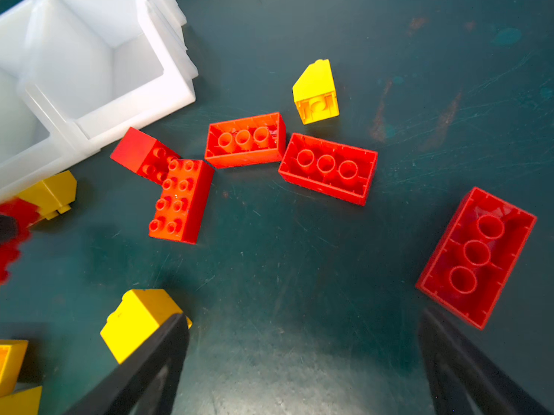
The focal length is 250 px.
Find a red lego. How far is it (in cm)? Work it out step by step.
Position in the image: (469, 268)
Endpoints: (448, 309), (503, 200)
Size in the image = sqrt((503 - 448)**2 + (309 - 200)**2) = 122 px
Actual size ~ 6.5 cm
Depth = focal length * actual size / size in the image = 250 * 6.5 / 122 = 13.3 cm
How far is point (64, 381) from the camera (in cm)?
19.5
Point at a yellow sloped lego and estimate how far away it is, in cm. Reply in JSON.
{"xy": [147, 307], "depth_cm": 16.8}
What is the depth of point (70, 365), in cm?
19.9
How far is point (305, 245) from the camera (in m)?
0.184
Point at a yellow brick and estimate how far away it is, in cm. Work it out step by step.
Position in the image: (313, 89)
Endpoints: (293, 96), (334, 86)
Size in the image = sqrt((334 - 293)**2 + (96 - 86)**2) = 42 px
Actual size ~ 3.2 cm
Depth = focal length * actual size / size in the image = 250 * 3.2 / 42 = 19.0 cm
